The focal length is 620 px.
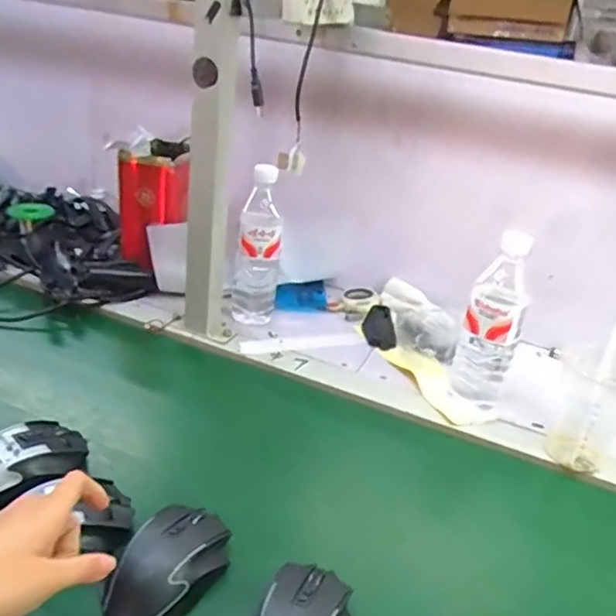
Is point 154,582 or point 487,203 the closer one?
point 154,582

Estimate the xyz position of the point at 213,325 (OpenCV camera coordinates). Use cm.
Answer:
(-13.2, 2.4, 86.3)

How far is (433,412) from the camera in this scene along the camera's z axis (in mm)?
774

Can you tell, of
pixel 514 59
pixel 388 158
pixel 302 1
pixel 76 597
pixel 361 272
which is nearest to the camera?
pixel 76 597

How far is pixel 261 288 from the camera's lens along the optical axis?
88.9 centimetres

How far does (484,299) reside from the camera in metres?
0.705

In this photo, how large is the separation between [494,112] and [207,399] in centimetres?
56.6

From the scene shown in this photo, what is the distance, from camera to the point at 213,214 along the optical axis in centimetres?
78.3

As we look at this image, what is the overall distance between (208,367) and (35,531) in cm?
43.5

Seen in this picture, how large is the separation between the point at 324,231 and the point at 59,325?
17.02 inches

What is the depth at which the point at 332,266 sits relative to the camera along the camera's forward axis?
105.0cm

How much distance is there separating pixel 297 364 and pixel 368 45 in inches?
17.61

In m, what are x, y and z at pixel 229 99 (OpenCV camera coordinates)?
(-0.093, -0.247, 0.733)

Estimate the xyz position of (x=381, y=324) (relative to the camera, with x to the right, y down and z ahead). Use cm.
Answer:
(10.9, 2.5, 91.1)

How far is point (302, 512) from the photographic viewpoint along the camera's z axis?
2.420 ft

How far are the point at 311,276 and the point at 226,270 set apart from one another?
0.217 m

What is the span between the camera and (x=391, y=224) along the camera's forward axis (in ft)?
3.319

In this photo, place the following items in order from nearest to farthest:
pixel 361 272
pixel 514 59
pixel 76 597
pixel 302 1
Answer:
pixel 76 597 → pixel 302 1 → pixel 514 59 → pixel 361 272

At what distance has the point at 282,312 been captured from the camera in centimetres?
94.8

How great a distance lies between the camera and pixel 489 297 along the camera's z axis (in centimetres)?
70.7

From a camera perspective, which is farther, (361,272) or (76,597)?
(361,272)

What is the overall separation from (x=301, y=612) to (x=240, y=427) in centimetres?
31.8

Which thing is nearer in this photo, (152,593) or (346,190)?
(152,593)
